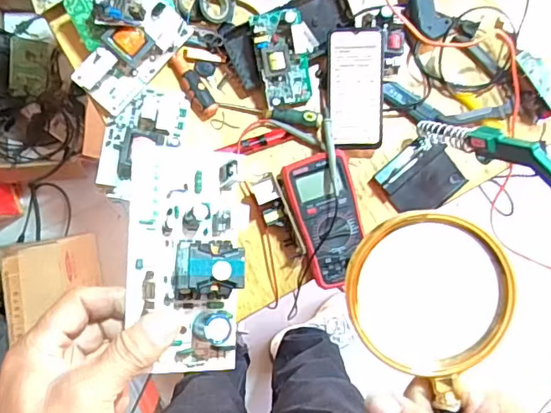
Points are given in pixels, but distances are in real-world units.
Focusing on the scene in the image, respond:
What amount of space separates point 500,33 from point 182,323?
0.625 m

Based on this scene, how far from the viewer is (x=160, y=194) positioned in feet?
1.131

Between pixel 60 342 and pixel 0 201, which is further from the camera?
pixel 0 201

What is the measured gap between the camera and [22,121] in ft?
3.953

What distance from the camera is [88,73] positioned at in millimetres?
689

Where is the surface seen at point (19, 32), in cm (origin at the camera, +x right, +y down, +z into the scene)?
(-58.9, -40.2, 120.1)

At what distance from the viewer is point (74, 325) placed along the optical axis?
31.2 centimetres

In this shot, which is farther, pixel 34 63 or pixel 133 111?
pixel 34 63

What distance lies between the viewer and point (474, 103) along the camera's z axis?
2.462ft

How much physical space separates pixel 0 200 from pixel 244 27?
2.679ft

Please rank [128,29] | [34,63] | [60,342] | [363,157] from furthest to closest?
1. [34,63]
2. [363,157]
3. [128,29]
4. [60,342]

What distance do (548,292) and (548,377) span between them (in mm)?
213

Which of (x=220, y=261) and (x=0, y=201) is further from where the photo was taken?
(x=0, y=201)

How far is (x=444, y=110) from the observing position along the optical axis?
76.1 cm

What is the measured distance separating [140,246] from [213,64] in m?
0.461

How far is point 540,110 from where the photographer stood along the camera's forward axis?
28.67 inches

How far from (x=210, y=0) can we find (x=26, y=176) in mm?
599

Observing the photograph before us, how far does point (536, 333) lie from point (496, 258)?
1.245m

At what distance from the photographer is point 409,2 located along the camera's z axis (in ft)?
2.371

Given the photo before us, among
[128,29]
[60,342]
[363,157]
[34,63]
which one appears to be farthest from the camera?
[34,63]

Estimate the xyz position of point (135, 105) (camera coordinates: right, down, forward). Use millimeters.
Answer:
(-195, -141, 727)

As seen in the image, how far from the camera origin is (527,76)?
0.716 m

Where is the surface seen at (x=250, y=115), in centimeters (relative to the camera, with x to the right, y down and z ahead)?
(-3.5, -12.9, 74.2)
